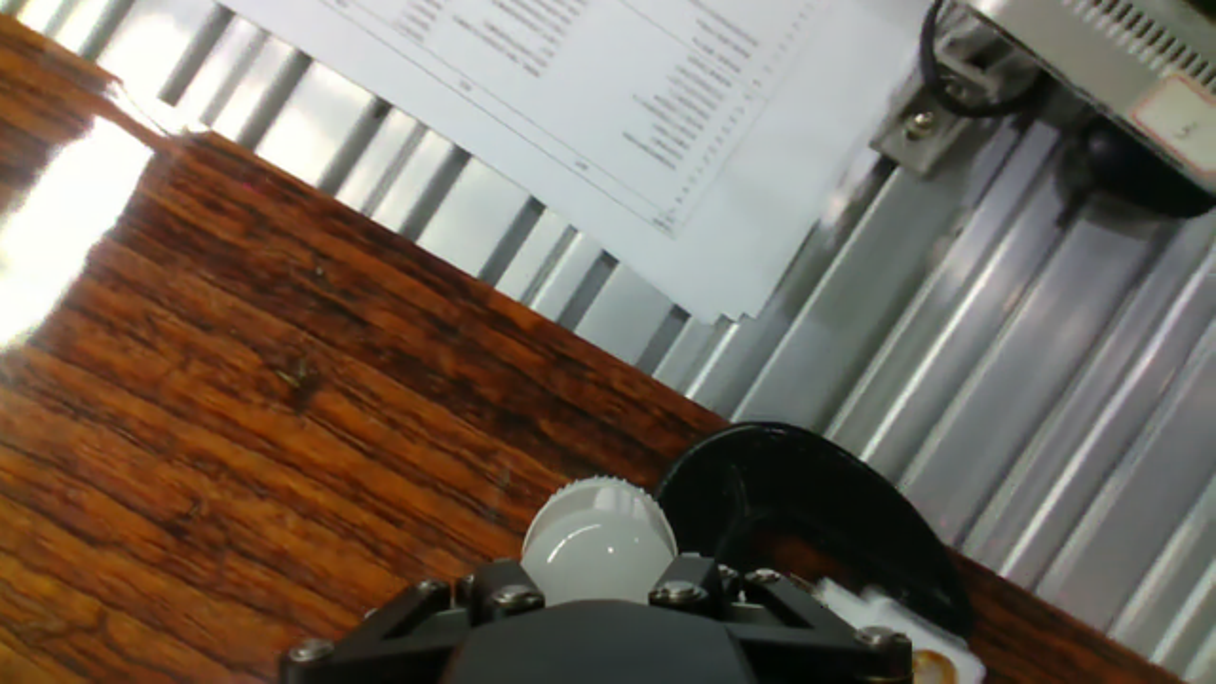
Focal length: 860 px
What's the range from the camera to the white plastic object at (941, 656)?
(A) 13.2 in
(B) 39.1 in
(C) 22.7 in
(A) 13.2 in
